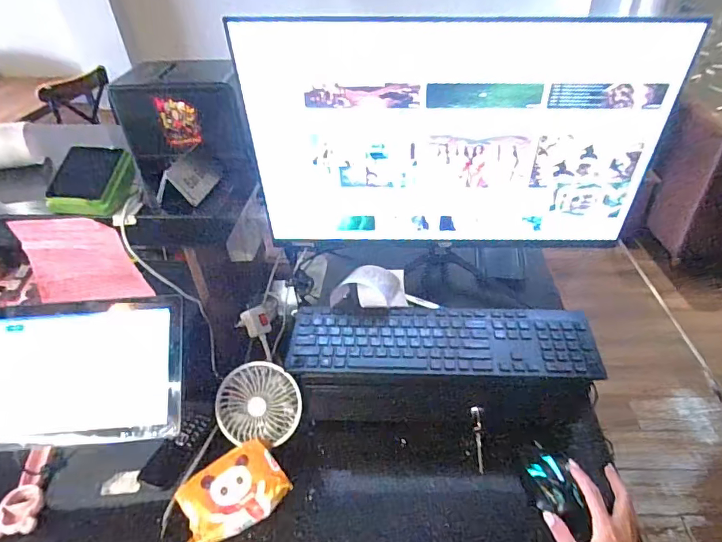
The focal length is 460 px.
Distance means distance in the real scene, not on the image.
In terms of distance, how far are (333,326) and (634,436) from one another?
134.6 cm

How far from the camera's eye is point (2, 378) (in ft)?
1.856

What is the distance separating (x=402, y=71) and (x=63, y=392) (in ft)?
1.889

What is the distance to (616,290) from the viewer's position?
2.121 metres

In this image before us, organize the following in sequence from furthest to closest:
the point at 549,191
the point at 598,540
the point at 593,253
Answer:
the point at 593,253 → the point at 549,191 → the point at 598,540

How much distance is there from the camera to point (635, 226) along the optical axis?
2397 millimetres

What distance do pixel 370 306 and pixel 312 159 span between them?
232 mm

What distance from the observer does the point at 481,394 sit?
25.63 inches

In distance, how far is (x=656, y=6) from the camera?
70.69 inches

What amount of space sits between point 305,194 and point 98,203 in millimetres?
264

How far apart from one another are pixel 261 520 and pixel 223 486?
0.067m

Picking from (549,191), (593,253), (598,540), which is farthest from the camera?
(593,253)

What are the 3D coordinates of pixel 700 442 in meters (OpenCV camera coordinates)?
(1.128, 0.567, 1.424)

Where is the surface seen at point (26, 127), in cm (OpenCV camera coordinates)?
(-51.6, -22.1, 76.1)

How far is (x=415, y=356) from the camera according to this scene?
0.627 meters

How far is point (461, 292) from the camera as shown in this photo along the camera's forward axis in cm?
76.6

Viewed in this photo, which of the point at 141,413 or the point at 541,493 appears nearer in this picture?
the point at 541,493

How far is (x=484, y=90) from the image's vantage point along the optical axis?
1.804 feet

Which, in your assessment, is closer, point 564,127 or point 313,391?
point 564,127

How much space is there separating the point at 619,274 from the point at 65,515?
2.213 m

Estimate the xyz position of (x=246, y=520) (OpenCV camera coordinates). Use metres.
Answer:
(-0.143, 0.314, 0.573)

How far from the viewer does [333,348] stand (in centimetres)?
65.0

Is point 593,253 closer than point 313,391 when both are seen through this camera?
No
